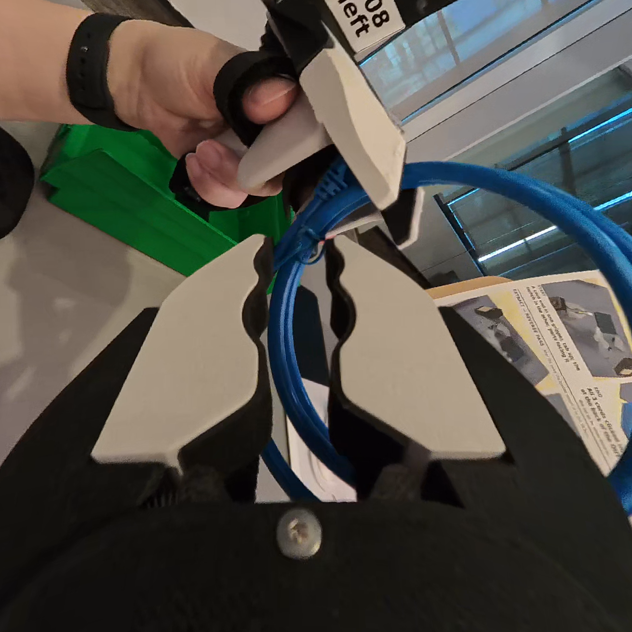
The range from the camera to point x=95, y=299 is 36.9 centimeters.
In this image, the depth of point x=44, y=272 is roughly 33.5 centimeters.
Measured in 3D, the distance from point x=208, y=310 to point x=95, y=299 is 33.2 centimeters.
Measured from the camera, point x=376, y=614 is 4.9 centimeters away.
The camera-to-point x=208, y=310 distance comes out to 9.4 centimeters.
